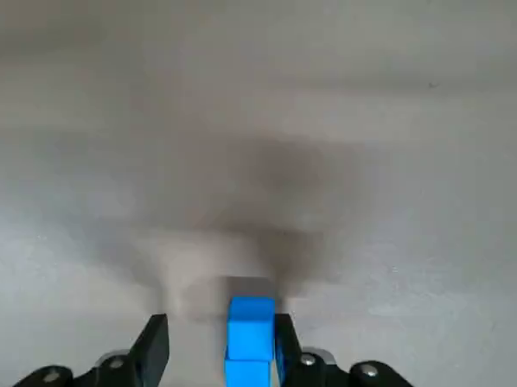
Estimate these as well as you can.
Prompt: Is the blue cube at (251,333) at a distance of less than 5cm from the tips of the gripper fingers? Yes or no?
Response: Yes.

